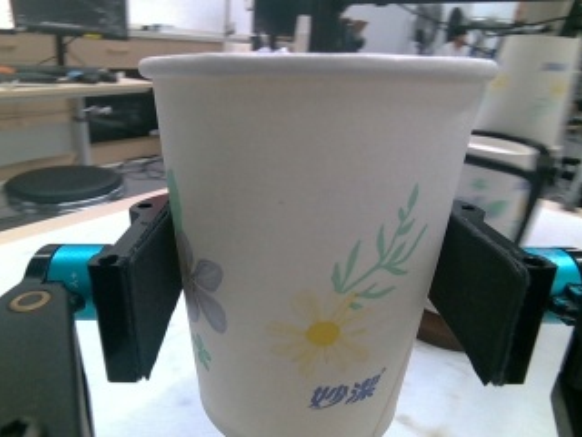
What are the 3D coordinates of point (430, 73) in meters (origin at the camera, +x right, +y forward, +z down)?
(0.021, 0.060, -0.022)

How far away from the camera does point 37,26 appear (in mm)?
1544

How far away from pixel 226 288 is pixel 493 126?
317 millimetres

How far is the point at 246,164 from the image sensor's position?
0.064 metres

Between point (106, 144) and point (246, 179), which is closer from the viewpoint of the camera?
point (246, 179)

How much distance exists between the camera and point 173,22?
8.741 ft

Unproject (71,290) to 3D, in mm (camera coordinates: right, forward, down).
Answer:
(-44, 76, 14)

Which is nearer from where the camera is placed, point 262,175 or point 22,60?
point 262,175

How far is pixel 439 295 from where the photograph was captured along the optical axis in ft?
0.309

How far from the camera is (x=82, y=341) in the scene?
0.246m

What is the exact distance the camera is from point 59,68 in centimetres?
148.5

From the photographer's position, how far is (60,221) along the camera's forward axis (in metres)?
0.397

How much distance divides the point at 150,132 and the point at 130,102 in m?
0.252

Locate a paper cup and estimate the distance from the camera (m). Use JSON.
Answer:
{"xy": [317, 237], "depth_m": 0.067}

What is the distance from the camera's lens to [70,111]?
187.0 cm

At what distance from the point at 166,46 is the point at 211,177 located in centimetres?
282.7

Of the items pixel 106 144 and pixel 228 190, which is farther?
pixel 106 144
